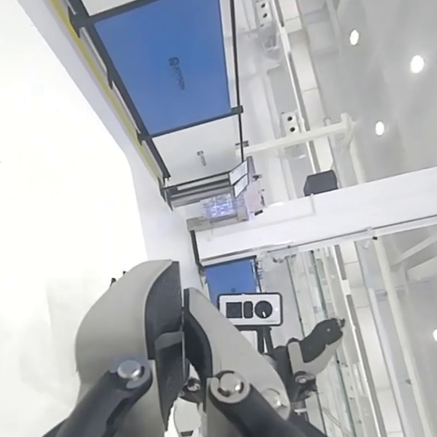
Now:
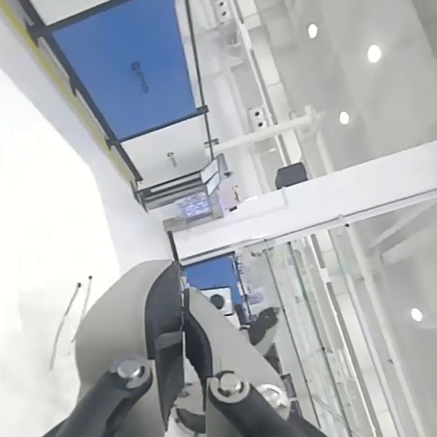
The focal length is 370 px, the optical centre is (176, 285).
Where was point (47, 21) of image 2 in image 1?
[90, 11]
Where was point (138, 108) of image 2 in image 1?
[172, 104]
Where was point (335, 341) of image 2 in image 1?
[351, 355]
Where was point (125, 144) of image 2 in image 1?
[156, 140]
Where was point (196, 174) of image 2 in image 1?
[225, 174]
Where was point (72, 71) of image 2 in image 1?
[110, 63]
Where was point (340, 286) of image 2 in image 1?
[361, 299]
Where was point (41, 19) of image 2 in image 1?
[84, 9]
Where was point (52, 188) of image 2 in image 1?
[87, 175]
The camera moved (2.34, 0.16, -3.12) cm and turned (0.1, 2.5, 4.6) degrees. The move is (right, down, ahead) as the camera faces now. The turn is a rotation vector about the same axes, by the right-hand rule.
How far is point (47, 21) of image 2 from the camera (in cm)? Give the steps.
Match in image 1: (90, 11)
Lens distortion: small
Corrected for the turn = (90, 11) rotated by (-0.1, -2.5, -4.6) degrees = (51, 17)
Disparity in x = 51 − 47 = 4 px, too small to triangulate
Depth by eye ≈ 196.8 cm
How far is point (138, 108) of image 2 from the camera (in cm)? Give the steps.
Match in image 1: (172, 104)
Lens distortion: small
Corrected for the turn = (172, 104) rotated by (-0.1, -2.5, -4.6) degrees = (141, 106)
Disparity in x = 141 − 138 = 3 px, too small to triangulate
Depth by eye ≈ 274.3 cm
